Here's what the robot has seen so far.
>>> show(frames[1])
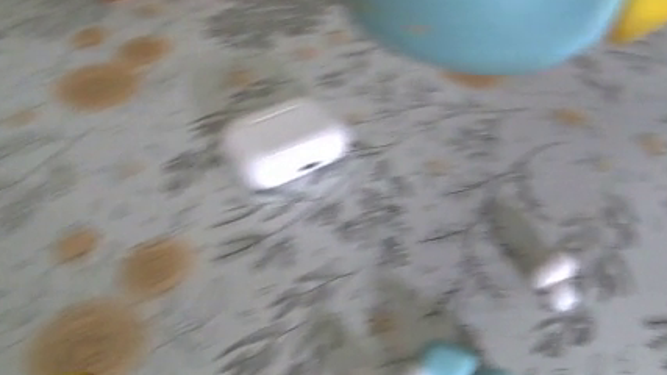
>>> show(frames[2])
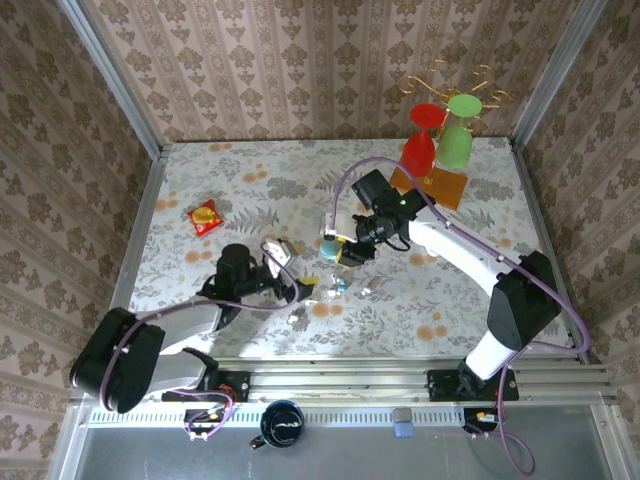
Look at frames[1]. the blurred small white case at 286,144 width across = 54 mm
